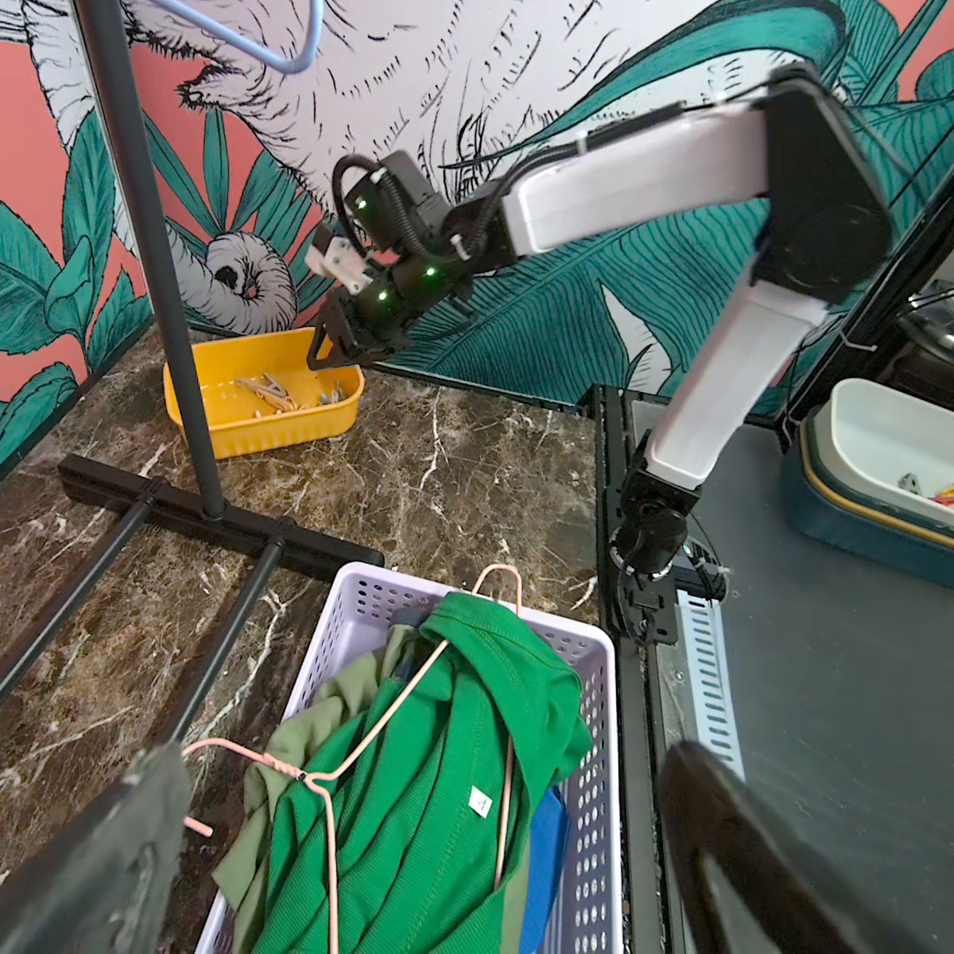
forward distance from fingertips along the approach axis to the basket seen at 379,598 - 13.5 in
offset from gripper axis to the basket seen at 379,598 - 1.4 in left; 10.0 in down
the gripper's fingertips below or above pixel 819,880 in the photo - above
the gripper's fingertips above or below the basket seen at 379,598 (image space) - below
